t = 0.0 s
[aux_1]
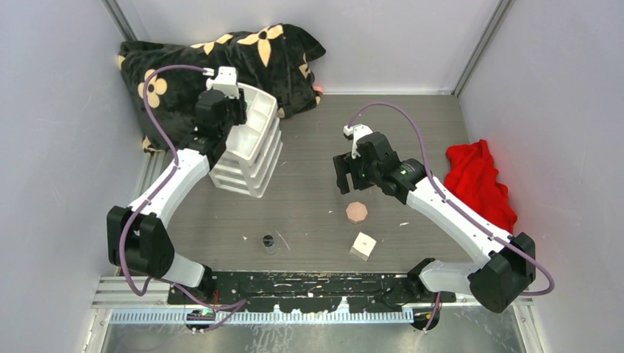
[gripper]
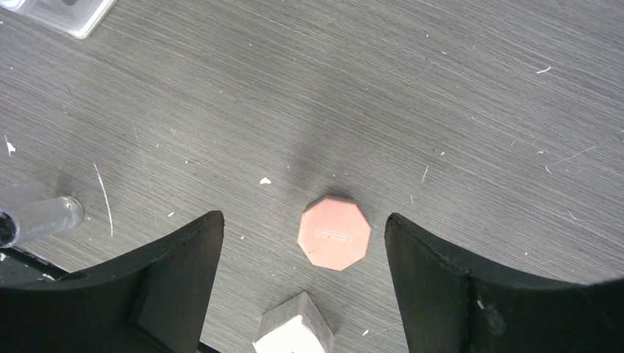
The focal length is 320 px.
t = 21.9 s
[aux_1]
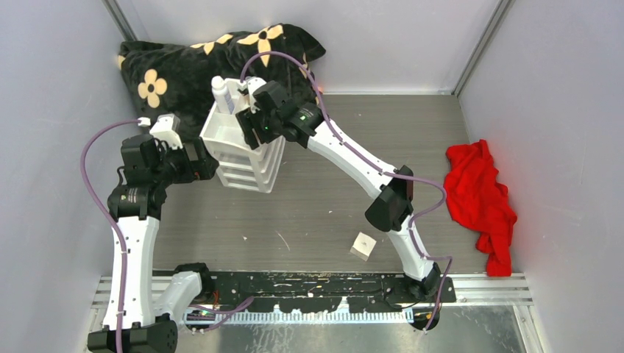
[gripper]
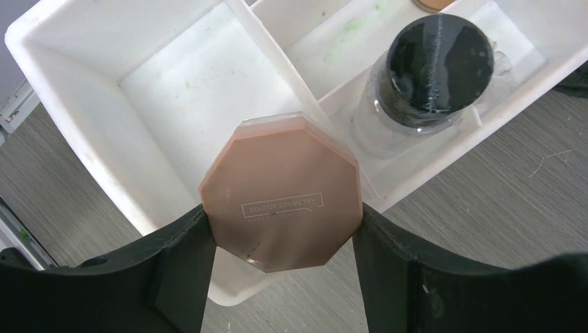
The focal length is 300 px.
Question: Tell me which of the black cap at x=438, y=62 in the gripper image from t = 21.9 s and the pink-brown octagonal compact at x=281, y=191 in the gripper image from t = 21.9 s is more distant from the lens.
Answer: the pink-brown octagonal compact

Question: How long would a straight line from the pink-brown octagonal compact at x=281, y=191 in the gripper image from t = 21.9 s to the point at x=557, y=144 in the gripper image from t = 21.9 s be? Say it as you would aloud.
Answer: forty centimetres

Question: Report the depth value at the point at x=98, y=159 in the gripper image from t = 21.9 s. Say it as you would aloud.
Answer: thirteen centimetres

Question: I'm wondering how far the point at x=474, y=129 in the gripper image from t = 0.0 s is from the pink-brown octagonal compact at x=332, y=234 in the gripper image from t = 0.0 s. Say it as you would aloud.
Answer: sixteen centimetres

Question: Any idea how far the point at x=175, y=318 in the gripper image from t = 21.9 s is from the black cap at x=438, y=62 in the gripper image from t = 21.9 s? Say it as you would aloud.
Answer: eleven centimetres

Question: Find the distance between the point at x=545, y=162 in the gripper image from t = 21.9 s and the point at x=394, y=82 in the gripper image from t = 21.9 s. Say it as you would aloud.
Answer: thirty-eight centimetres

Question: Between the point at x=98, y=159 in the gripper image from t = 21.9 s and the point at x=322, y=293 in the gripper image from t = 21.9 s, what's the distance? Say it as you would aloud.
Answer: thirty-one centimetres

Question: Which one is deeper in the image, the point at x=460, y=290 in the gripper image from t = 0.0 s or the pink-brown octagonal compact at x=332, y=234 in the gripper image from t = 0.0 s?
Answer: the pink-brown octagonal compact at x=332, y=234 in the gripper image from t = 0.0 s

